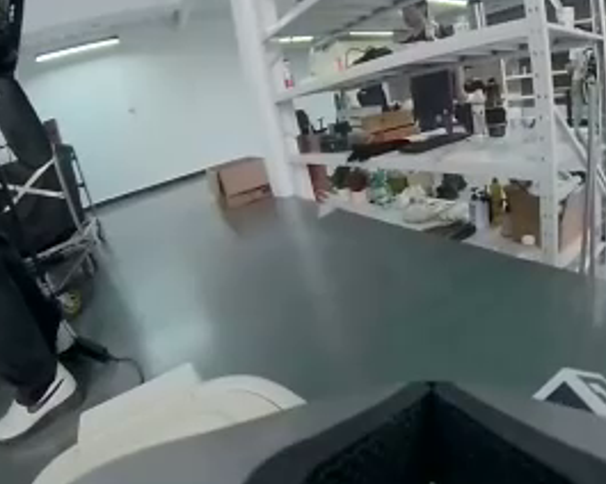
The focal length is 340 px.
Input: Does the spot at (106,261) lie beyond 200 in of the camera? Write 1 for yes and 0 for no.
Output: 0
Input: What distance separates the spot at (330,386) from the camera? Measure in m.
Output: Approximately 0.766 m.
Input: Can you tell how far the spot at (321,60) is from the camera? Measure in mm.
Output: It's roughly 1877 mm from the lens.
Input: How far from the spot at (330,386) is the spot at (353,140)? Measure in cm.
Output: I'd say 144.3 cm.
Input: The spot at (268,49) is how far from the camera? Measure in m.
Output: Looks like 2.242 m.
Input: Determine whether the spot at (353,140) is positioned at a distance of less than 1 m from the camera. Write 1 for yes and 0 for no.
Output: 0
